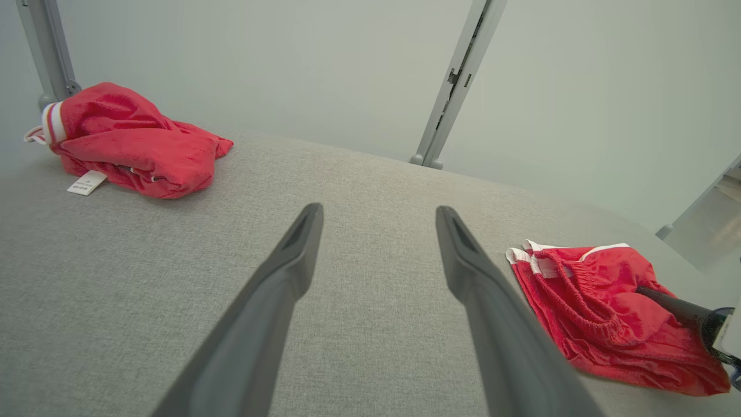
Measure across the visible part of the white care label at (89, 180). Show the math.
Physical span ≈ 3.0 cm
Edges: (75, 193), (99, 172)
Span in pixels = √((99 − 75)² + (193 − 172)²) = 32 px
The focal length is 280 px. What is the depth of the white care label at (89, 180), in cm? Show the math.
Distance = focal length × physical span / span in pixels = 280 × 3.0 / 32 = 26.2 cm
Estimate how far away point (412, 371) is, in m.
0.22
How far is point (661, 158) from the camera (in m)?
0.88
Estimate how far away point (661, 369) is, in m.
0.25
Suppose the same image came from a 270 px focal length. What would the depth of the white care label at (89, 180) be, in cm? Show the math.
Distance = focal length × physical span / span in pixels = 270 × 3.0 / 32 = 25.3 cm
